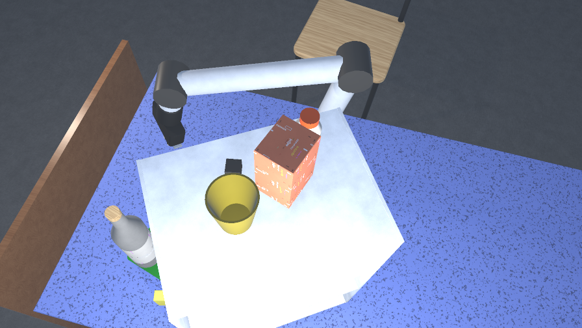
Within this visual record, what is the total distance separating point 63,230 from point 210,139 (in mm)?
505

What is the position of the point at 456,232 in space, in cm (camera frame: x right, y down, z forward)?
(47.4, 19.7, 121.6)

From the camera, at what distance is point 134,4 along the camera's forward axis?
263.6 centimetres

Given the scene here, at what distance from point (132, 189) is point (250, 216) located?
76.4cm

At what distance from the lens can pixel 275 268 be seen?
2.054ft

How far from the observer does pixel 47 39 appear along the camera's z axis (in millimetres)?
2469

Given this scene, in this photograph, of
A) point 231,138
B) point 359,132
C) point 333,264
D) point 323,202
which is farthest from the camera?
point 359,132

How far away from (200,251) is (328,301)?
57.0 cm

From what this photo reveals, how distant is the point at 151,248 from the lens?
3.430 feet

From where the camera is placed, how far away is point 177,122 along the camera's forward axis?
3.474 ft

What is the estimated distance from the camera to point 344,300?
1.104 meters

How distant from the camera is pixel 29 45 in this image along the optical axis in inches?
96.02

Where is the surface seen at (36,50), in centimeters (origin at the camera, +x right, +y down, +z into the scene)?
(-145.5, -64.9, 242.6)

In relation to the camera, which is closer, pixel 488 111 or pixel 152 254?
pixel 152 254

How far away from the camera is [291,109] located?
138.8cm

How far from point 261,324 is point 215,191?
0.583 meters

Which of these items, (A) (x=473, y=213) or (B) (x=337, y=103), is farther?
(A) (x=473, y=213)
